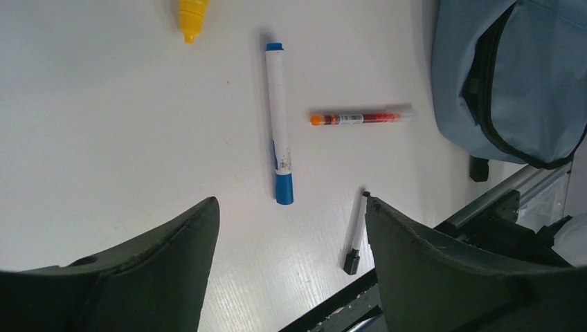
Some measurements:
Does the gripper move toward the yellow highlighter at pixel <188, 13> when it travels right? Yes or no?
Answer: No
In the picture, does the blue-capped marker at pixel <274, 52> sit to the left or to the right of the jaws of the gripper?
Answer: Left
